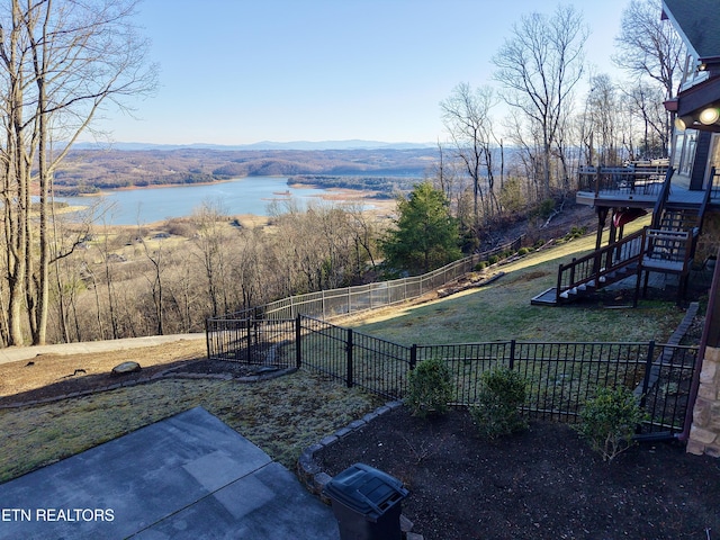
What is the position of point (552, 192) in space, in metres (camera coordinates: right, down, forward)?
(18.35, -7.33, 39.00)

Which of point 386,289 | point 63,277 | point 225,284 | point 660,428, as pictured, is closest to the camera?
point 660,428

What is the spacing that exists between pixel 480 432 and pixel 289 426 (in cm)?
283

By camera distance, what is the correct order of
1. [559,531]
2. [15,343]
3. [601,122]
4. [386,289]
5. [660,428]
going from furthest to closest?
[601,122], [386,289], [15,343], [660,428], [559,531]

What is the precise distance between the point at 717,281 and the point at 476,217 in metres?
37.9

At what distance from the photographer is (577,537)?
3820mm

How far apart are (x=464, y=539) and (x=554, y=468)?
5.02ft

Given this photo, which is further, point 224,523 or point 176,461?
point 176,461

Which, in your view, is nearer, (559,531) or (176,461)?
(559,531)

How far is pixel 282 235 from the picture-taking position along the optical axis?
41.4m

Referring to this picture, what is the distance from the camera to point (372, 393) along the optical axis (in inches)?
289

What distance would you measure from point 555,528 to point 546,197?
37525mm

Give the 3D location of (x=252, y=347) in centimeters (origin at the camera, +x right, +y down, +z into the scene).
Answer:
(-322, 231, 1230)

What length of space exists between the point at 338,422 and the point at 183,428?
2409 millimetres

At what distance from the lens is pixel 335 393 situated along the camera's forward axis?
7.45m

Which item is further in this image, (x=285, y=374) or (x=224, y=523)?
(x=285, y=374)

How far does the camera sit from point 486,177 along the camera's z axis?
4769cm

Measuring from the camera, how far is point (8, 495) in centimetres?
491

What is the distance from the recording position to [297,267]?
4028 centimetres

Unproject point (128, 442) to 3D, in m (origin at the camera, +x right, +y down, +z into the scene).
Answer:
(-3.40, 2.54, 6.04)

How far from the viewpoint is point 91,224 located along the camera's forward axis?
60.0 feet

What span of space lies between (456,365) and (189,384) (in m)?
5.77

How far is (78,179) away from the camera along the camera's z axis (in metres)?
27.8
